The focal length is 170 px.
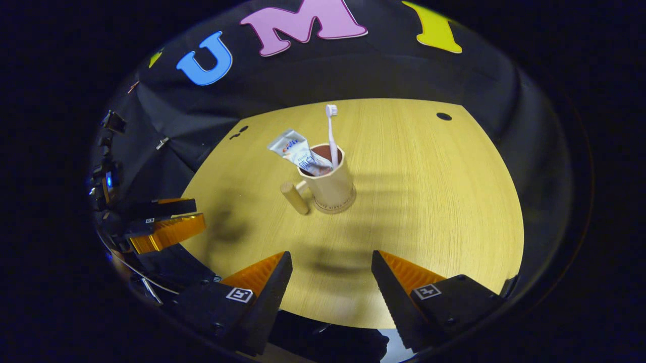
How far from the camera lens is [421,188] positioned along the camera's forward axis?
0.274 m

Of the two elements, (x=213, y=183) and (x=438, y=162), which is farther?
(x=213, y=183)

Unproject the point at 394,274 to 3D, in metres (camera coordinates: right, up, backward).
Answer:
(0.051, -0.072, -0.091)

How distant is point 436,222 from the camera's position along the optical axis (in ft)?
0.741

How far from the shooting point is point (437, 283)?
0.201ft

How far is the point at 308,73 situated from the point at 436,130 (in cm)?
49.0

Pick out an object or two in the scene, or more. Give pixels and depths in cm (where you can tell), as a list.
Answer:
- peg-like handle (293, 197): 26.7 cm
- toothpaste (297, 150): 22.5 cm
- cup (331, 186): 24.7 cm
- toothbrush (331, 132)

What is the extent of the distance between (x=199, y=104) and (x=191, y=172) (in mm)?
529

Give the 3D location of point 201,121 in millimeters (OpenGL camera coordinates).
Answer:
(-746, 446, -697)

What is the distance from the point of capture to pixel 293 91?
0.563 m

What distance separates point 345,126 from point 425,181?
304 millimetres

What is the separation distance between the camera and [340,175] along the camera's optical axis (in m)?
0.240

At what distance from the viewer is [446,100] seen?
16.11 inches

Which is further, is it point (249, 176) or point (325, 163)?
point (249, 176)

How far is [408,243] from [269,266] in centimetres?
21.6

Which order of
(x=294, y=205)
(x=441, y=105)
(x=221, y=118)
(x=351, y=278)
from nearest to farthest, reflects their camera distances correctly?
(x=351, y=278) < (x=294, y=205) < (x=441, y=105) < (x=221, y=118)

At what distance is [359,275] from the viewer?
21.7 centimetres

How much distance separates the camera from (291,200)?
27.1cm
